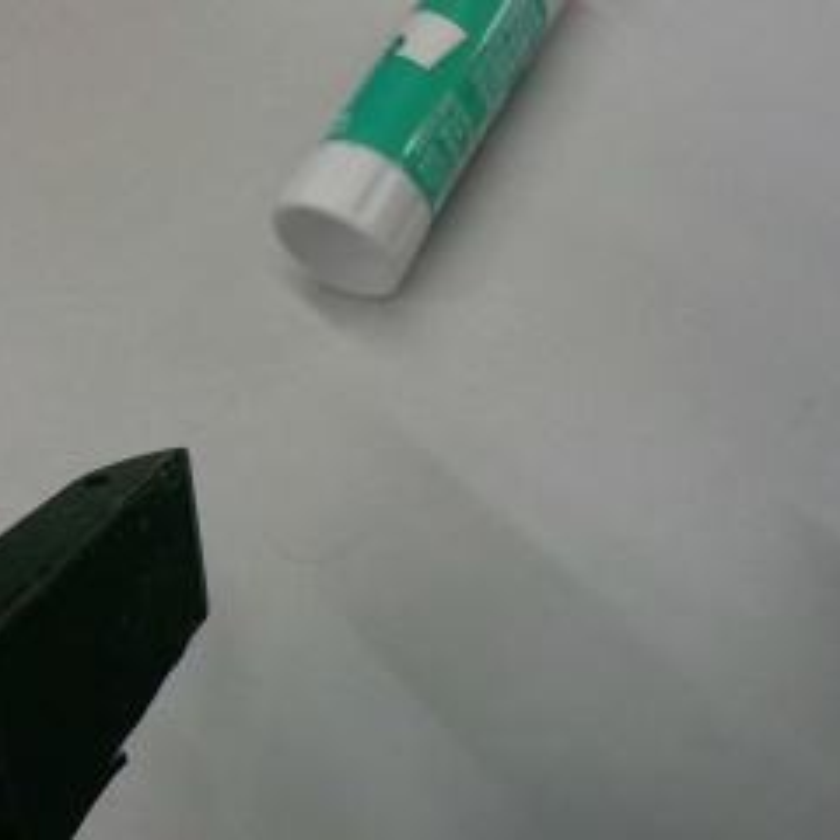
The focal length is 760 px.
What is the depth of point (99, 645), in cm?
6.9
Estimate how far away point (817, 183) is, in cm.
14.7
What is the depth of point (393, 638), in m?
0.116
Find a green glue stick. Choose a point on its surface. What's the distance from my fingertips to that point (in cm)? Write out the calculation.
Where the fingertips would meet: at (559, 463), depth: about 11.2 cm
Green glue stick: at (372, 183), depth: about 12.9 cm
Ahead = object depth - fingertip depth = 12.9 - 11.2 = 1.7 cm
Right of the fingertips: about -3.0 cm
Down from the fingertips: about -4.7 cm
Total distance = sqrt(ahead^2 + right^2 + down^2) = sqrt(1.7^2 + (-3.0)^2 + (-4.7)^2) = 5.8 cm
